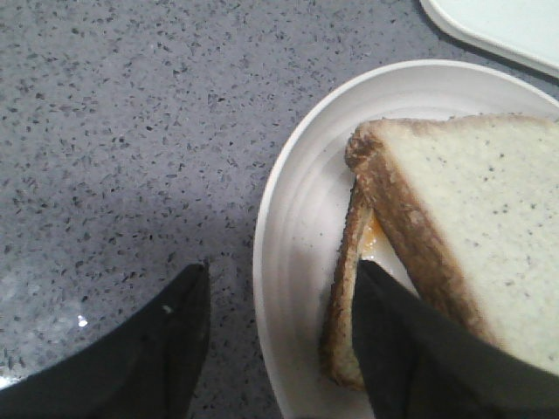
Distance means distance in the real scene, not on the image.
What is the distance between the point at [236, 166] and the point at [81, 218], measured point to point? Tell me briefly.

Best guess: 2.5 inches.

Quick one: depth of the point at [238, 302]? Tell me briefly.

About 6.5 inches.

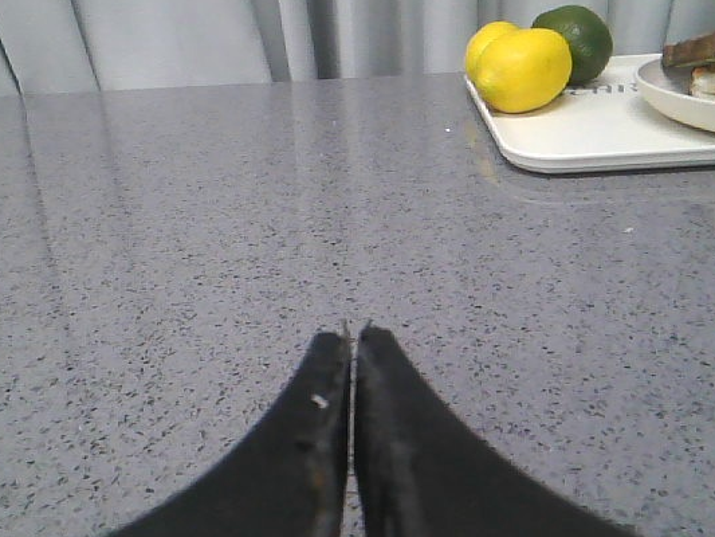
What is the distance between the point at [609, 265] and the point at [539, 485], measured point to point? Tell me briefly.

Best guess: 9.9 inches.

Quick one: depth of the point at [425, 424]? Tell me briefly.

About 3.4 inches.

